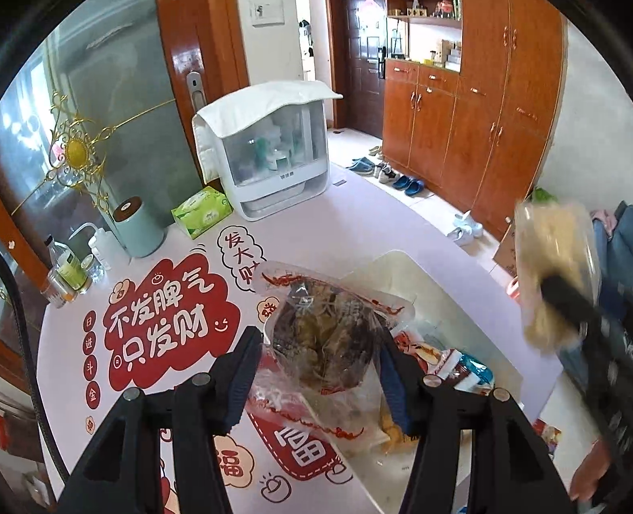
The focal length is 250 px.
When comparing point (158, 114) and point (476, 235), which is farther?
point (476, 235)

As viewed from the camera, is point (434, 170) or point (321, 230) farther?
point (434, 170)

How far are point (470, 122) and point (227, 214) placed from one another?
63.67 inches

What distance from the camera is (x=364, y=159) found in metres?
2.138

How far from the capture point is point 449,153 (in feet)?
5.017

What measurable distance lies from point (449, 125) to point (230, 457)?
1989 mm

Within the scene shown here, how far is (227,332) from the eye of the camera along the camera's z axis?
1.269ft

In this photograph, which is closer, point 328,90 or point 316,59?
point 328,90

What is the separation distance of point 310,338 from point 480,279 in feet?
1.539

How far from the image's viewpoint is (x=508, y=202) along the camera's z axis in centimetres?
126.9

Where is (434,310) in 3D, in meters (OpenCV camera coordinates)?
(0.184, 0.081, 0.346)

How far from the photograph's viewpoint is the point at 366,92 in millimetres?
2428

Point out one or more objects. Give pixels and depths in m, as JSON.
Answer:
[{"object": "white bin", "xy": [416, 271], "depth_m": 0.358}, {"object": "mint canister", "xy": [138, 231], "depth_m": 0.478}, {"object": "desk", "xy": [315, 239], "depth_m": 0.525}, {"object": "floor before orange wooden cupboards", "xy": [432, 210], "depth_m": 1.718}, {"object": "green tissue pack", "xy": [202, 210], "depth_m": 0.539}]

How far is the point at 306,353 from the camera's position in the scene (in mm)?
96

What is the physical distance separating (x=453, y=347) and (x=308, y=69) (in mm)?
3240

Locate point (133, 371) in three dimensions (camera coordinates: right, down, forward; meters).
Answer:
(-0.338, 0.206, 0.328)

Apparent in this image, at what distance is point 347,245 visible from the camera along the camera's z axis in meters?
0.507

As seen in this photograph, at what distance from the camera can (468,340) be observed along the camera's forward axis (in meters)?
0.294
